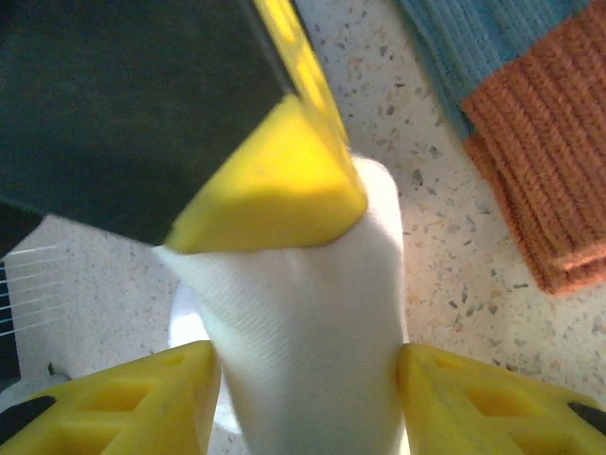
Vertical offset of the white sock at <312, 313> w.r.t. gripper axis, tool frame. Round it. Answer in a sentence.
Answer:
Looking through the wrist camera, the vertical separation between the gripper's forward line and the white sock at <312, 313> is 2 cm up.
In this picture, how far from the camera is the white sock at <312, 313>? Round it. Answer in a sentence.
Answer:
Measured from the camera, the white sock at <312, 313> is 8 cm away.
